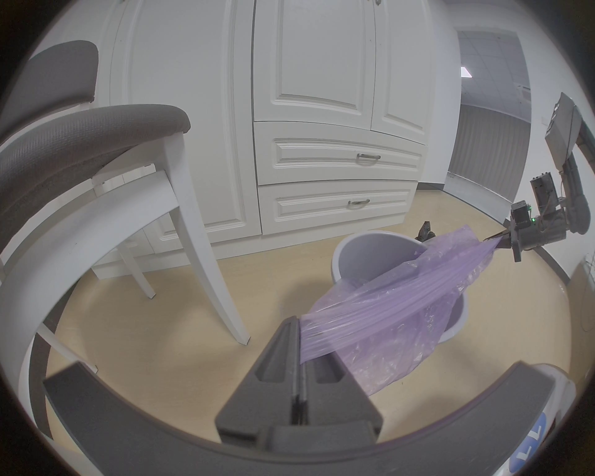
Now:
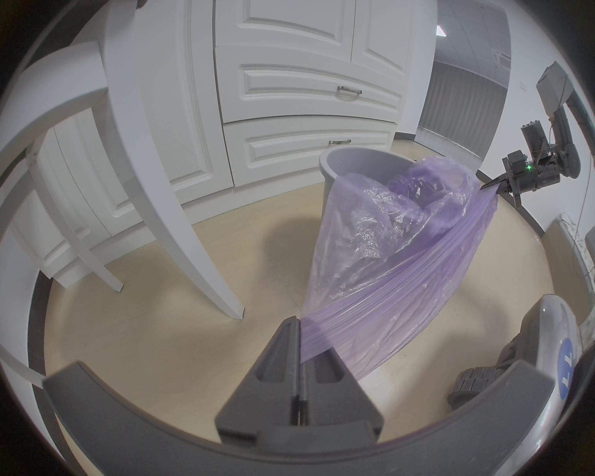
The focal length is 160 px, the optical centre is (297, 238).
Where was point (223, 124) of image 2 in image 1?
[258, 186]
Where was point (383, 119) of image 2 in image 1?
[403, 179]
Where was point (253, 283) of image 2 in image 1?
[261, 319]
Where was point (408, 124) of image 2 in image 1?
[435, 174]
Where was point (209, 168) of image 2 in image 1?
[243, 218]
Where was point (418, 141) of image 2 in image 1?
[447, 190]
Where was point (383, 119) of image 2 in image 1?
[402, 179]
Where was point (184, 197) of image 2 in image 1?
[219, 237]
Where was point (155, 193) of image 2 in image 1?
[205, 260]
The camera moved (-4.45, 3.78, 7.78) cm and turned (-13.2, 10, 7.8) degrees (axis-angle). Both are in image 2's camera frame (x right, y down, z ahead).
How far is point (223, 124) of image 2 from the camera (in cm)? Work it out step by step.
Match in image 1: (258, 186)
Lens distortion: too large to triangulate
Depth ≈ 31.7 cm
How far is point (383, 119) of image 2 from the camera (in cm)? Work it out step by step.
Match in image 1: (402, 179)
Lens distortion: too large to triangulate
Depth ≈ 54.1 cm
